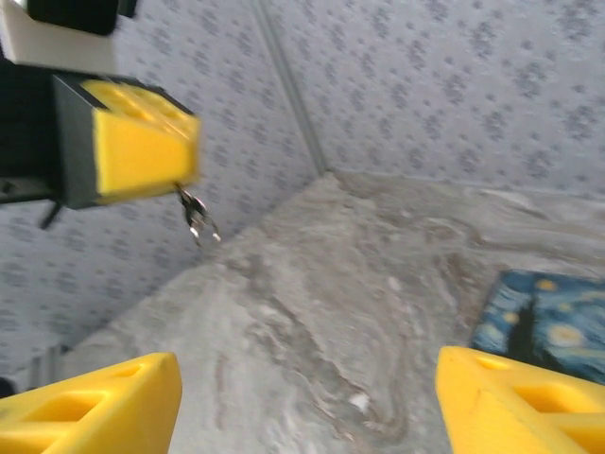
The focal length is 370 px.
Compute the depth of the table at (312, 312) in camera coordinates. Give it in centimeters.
Estimated at 52.6 centimeters.
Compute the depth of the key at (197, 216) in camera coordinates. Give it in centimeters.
Estimated at 16.1 centimeters.
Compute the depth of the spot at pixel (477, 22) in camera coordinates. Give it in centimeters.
Estimated at 51.3 centimeters.
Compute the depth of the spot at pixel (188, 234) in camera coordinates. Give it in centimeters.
Estimated at 84.8 centimeters.
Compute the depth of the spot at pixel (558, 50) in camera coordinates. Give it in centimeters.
Estimated at 45.9 centimeters.
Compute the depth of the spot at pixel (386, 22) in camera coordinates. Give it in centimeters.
Estimated at 62.5 centimeters.
